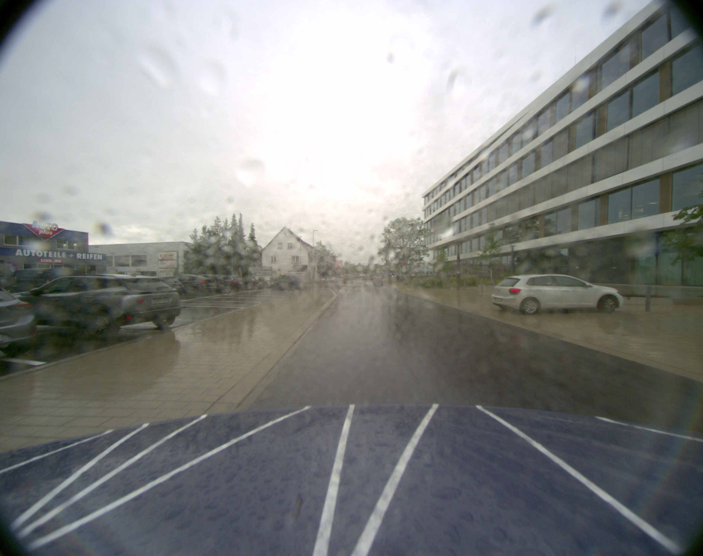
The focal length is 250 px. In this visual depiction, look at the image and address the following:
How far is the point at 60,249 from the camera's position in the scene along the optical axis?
37.8 meters

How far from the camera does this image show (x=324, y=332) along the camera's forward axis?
7.77 meters

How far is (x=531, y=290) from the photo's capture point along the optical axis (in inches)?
343

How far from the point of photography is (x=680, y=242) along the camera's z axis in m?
12.0

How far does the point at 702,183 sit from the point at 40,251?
6264 centimetres

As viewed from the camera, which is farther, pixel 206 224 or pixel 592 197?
pixel 206 224

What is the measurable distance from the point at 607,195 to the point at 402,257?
101ft

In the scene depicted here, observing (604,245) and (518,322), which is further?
(604,245)

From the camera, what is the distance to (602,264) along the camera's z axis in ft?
82.0

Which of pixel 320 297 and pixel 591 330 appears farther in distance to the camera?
pixel 320 297

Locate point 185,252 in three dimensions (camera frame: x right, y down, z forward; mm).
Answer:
(-45239, -7478, 66666)

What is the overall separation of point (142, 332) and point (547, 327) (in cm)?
1298

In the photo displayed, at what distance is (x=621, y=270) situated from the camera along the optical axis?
76.9ft

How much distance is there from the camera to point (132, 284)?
624 cm

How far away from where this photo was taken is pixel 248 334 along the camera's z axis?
730cm

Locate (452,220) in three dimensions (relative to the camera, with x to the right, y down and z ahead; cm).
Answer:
(2281, -1381, 5637)

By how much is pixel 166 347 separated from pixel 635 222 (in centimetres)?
3238

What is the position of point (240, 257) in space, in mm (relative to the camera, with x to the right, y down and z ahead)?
(-23935, -4960, 52401)

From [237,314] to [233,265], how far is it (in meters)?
46.6

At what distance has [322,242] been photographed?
73.4 m

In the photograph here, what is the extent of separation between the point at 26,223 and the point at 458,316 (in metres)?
56.3

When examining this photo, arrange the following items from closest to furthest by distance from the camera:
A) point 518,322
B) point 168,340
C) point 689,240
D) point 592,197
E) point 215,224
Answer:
point 168,340
point 518,322
point 689,240
point 592,197
point 215,224

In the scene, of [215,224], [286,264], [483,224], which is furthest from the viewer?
[215,224]
